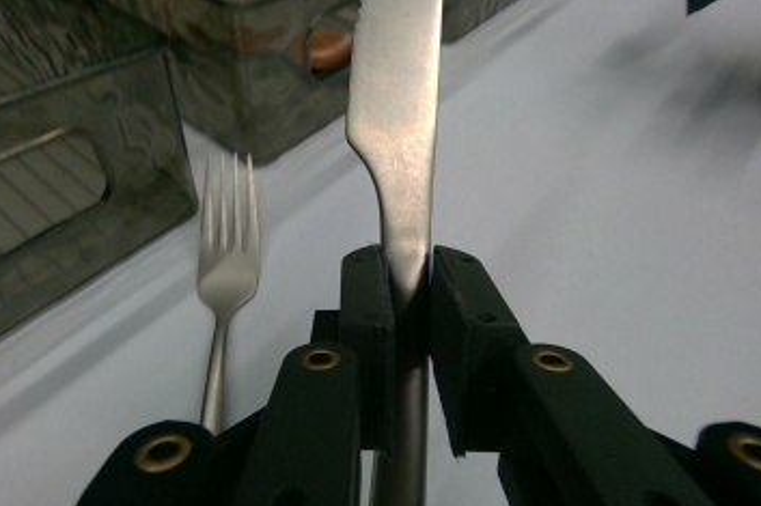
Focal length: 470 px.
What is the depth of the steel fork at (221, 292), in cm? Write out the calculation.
Real span ≈ 2.2 cm
Endpoints: (199, 292), (255, 292)
Apparent span = 255 - 199 = 56 px
Depth = focal length · real span / apparent span = 470 · 2.2 / 56 = 18.5 cm
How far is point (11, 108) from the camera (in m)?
0.124
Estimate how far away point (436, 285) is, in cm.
9.4
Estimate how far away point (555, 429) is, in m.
0.053
